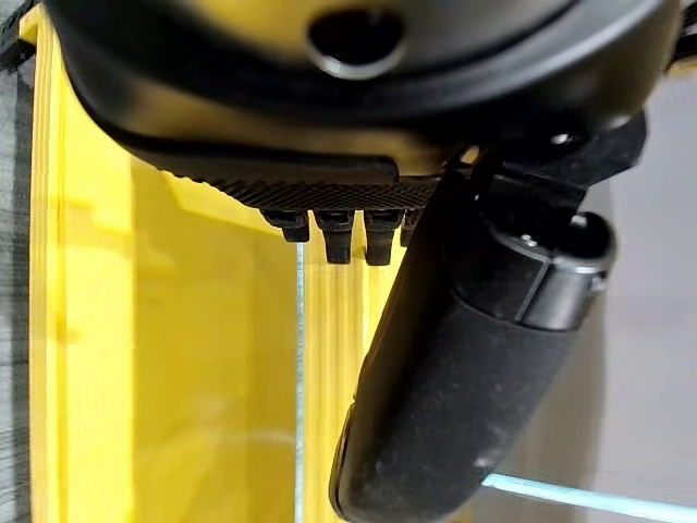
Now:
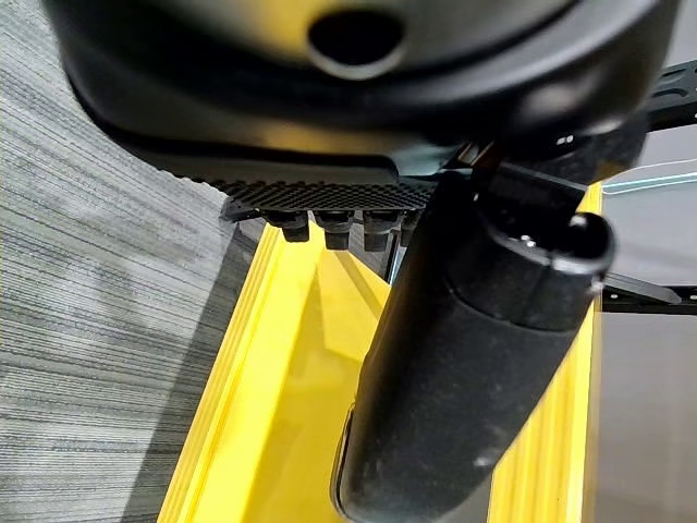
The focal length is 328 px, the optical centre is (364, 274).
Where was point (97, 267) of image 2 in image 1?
out of view
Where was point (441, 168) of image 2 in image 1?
on the gripper
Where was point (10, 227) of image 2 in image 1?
out of view
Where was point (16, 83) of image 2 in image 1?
out of view
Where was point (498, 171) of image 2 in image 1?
on the gripper
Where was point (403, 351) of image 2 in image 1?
on the gripper
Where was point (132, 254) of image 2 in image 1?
out of view
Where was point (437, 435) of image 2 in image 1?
on the gripper
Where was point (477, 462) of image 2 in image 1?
on the gripper
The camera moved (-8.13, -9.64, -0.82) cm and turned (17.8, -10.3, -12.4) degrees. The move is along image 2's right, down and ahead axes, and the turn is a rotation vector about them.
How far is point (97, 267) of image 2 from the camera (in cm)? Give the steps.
Same point in image 1: out of view, so can't triangulate
Depth: about 46.8 cm
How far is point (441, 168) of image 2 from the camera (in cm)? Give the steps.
Same point in image 1: it moves with the camera, so can't triangulate
Depth: about 6.0 cm
